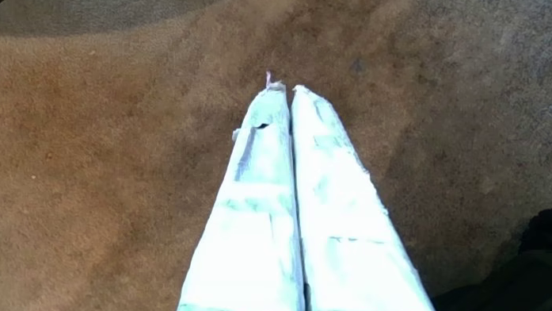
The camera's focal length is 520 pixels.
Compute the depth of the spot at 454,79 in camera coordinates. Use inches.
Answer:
I'd estimate 23.3 inches.
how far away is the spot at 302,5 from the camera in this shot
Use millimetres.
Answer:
Approximately 571 millimetres.
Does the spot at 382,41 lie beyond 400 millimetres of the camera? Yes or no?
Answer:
Yes.
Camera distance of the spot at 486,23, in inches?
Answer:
It's 23.0 inches away.
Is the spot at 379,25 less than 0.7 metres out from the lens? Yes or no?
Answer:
Yes.
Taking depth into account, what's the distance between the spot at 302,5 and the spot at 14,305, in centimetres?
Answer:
It comes to 49.4 centimetres.
